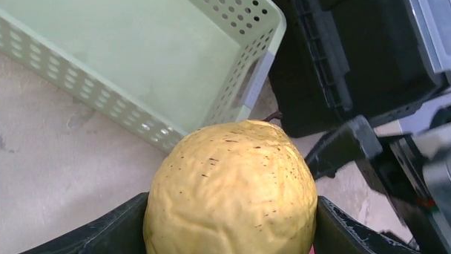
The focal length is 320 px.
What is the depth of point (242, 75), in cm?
37.6
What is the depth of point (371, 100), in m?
0.35
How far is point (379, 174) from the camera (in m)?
0.21
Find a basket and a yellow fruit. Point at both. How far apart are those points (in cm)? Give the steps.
Basket: at (151, 39), depth ≈ 36.5 cm
Yellow fruit: at (232, 206), depth ≈ 10.8 cm
Difference in the image plane ≈ 17.9 cm
Depth difference = 36.5 − 10.8 = 25.7 cm
Total distance = √(difference in the image plane² + depth difference²) = √(17.9² + 25.7²) = 31.3 cm
